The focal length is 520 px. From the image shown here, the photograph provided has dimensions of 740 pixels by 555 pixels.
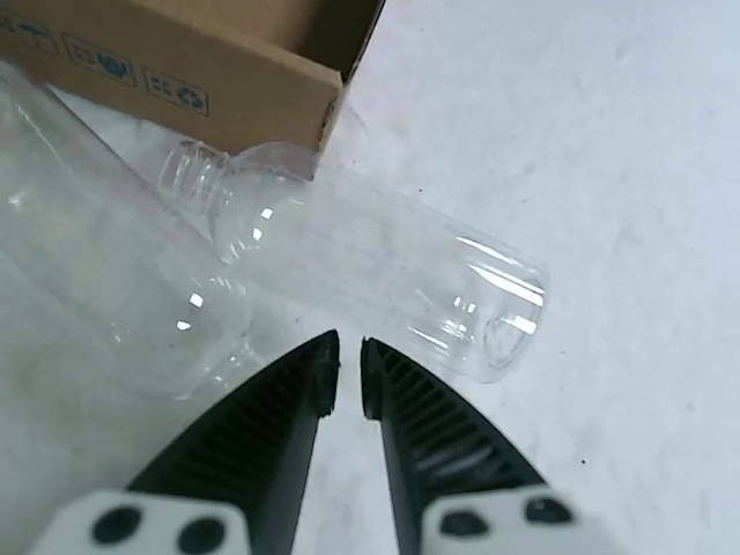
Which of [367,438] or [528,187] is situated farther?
[528,187]

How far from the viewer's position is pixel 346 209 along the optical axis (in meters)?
0.19

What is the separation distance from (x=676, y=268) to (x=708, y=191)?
0.157 feet

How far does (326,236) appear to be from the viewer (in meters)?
0.18

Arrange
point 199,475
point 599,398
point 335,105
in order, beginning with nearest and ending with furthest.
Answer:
point 199,475 → point 335,105 → point 599,398

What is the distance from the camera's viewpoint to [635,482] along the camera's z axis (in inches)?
7.28

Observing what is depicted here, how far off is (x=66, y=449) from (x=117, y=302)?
0.142 feet

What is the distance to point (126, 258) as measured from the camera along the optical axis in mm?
165

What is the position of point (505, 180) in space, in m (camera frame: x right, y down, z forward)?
(0.050, -0.039, 0.208)

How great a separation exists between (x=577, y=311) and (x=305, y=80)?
12.9cm

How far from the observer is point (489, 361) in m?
0.18

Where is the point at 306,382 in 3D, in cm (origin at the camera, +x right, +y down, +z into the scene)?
(-1.6, 2.3, 11.5)

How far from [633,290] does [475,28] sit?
13.0 centimetres

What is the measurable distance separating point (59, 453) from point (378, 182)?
13.1 cm

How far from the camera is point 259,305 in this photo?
0.17 m

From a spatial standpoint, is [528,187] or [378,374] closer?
[378,374]

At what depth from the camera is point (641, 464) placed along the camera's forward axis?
18.8cm

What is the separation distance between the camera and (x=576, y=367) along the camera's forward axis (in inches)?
7.54

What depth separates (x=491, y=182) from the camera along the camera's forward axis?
0.21 m

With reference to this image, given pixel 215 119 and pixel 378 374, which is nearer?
pixel 378 374

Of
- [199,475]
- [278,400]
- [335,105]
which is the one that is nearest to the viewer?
[199,475]

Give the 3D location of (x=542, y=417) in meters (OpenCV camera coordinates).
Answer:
(0.056, 0.049, 0.182)

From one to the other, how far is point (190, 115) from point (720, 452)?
0.746 feet
